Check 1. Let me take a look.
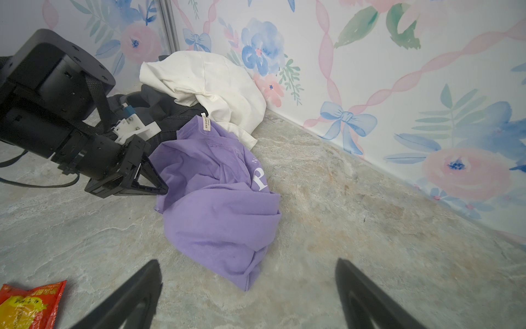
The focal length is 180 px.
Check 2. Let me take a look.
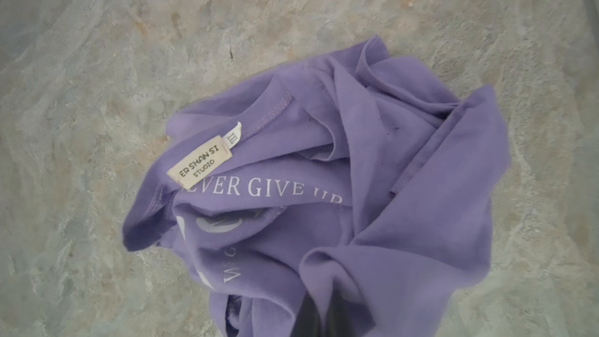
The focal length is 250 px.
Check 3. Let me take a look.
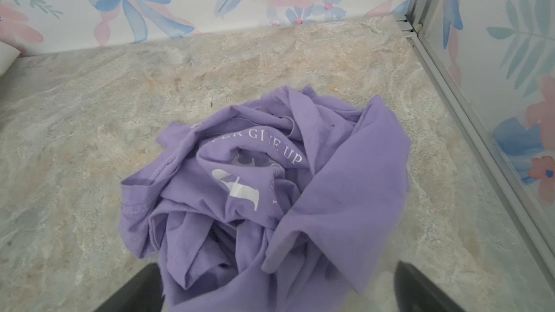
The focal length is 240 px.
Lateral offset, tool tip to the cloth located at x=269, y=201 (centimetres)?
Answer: Left by 0.5 centimetres
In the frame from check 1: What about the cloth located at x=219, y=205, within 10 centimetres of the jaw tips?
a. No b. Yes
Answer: a.
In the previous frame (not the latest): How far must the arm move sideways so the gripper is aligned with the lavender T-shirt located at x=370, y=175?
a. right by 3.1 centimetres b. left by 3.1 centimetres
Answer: a.
